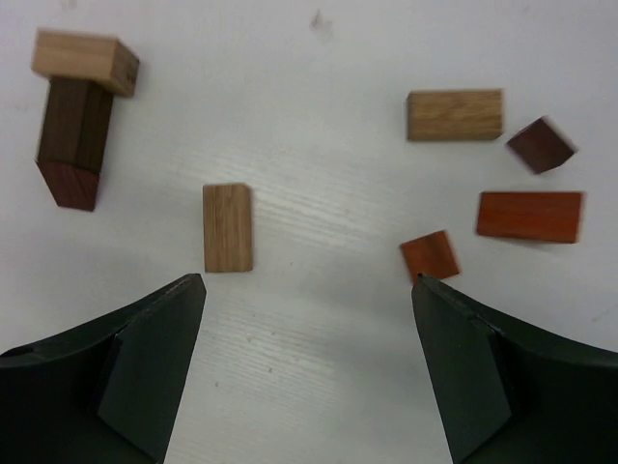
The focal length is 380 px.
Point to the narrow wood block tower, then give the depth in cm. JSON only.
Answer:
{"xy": [72, 127], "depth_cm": 25.3}

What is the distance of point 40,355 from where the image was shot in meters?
0.071

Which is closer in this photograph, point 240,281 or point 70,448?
point 70,448

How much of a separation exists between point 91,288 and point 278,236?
0.144 meters

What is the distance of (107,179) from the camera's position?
28.0cm

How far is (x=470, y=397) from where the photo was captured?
0.311ft

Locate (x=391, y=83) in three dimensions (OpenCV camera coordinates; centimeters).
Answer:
(6.0, -10.2, 26.4)

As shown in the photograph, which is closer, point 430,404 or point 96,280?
point 430,404

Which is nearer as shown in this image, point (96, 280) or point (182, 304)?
point (182, 304)

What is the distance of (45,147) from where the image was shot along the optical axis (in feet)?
0.835

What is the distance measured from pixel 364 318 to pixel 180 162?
0.560 ft

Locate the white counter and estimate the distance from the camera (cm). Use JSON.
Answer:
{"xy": [319, 87], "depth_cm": 26.8}

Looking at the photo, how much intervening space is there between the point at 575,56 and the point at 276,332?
0.901 ft

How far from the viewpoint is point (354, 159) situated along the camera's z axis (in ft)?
0.863

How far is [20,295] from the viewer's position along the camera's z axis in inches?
11.09

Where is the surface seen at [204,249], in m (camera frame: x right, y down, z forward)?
(-0.068, 0.013, 0.255)

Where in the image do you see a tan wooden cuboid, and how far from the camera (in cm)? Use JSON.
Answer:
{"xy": [229, 229], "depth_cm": 25.3}

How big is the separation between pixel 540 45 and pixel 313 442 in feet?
1.015

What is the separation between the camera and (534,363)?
6.7 cm

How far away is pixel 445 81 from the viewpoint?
0.854 ft
